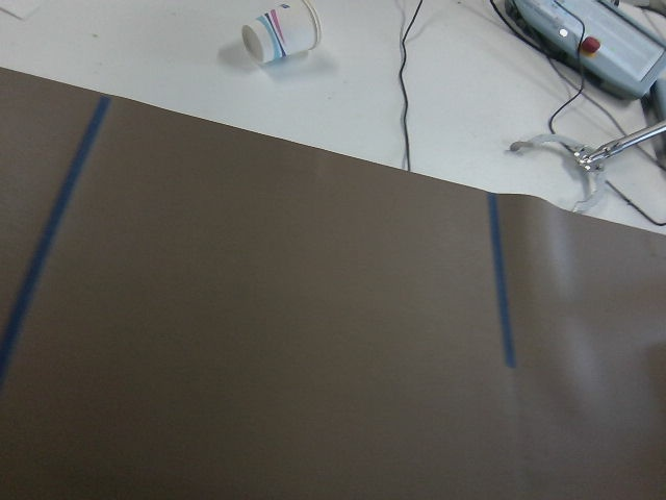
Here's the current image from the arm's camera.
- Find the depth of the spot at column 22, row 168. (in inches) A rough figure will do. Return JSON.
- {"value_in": 15}
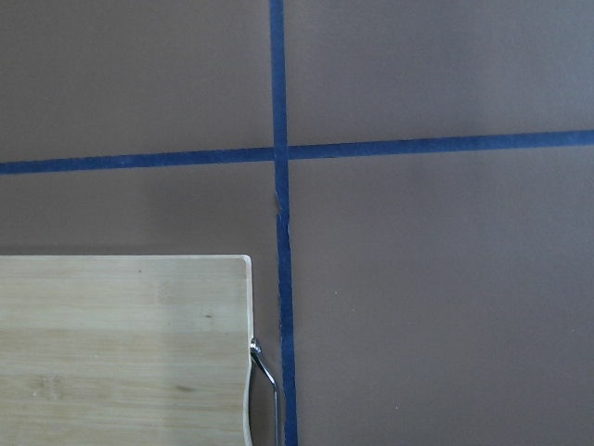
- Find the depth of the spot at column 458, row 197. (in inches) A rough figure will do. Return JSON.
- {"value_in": 12}
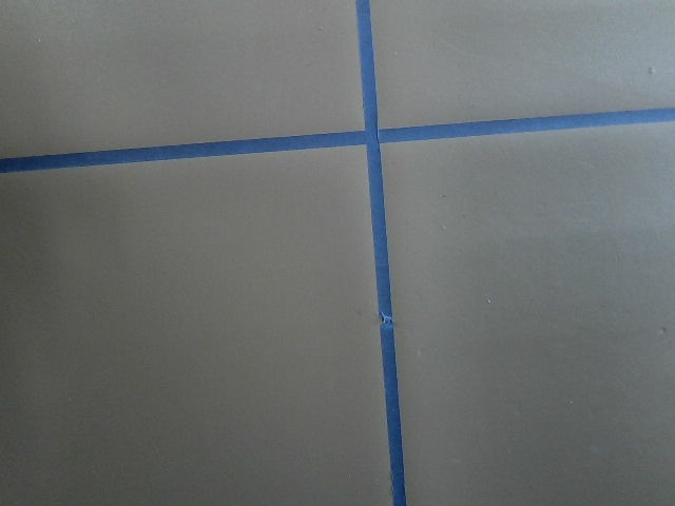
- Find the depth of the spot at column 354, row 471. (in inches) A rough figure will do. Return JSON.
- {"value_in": 15}
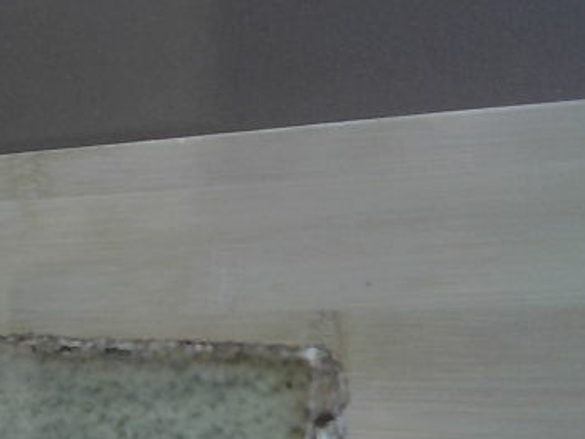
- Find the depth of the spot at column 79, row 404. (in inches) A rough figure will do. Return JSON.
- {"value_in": 7}
